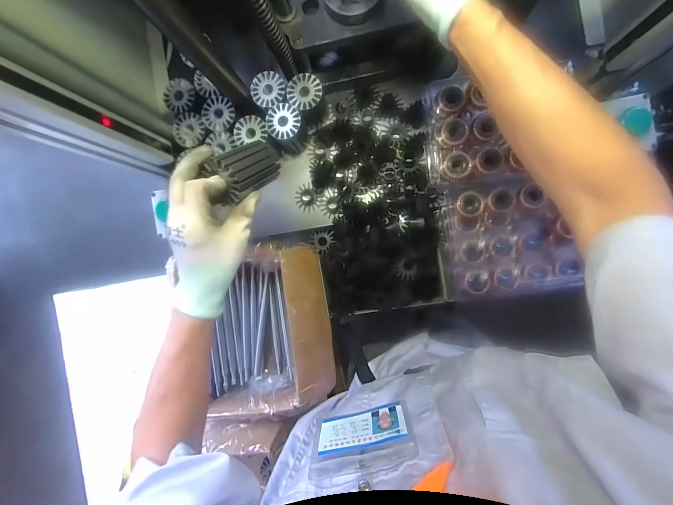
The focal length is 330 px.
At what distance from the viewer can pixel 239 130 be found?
0.505 metres

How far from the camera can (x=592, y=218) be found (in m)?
0.272

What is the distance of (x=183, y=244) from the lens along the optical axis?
32.1 centimetres

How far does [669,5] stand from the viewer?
335 millimetres

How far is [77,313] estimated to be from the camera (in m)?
0.792

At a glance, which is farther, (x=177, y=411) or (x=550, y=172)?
(x=177, y=411)

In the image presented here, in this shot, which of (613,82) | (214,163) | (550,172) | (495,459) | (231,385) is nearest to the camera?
(495,459)

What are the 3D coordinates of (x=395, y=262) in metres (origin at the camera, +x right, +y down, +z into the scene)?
(0.099, 0.017, 0.551)

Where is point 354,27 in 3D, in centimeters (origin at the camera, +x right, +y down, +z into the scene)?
(2.5, -30.2, 44.1)

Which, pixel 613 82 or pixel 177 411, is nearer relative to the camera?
pixel 177 411

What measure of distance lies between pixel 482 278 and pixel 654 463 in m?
0.341

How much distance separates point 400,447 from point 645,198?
0.284 meters

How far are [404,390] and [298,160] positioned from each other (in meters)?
0.398

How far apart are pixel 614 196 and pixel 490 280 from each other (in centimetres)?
26.7

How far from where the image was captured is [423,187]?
526mm

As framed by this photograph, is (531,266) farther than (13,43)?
Yes

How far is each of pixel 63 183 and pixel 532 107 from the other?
214.9cm

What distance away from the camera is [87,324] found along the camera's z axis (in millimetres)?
813

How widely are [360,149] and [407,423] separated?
0.398 m

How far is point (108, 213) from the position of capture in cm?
187.1

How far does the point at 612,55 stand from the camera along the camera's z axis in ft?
1.346

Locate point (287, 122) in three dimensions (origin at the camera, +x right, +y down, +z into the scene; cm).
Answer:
(-7.4, -19.5, 49.4)

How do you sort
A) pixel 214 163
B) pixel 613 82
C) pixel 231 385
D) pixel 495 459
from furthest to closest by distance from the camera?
pixel 231 385 > pixel 613 82 > pixel 214 163 > pixel 495 459
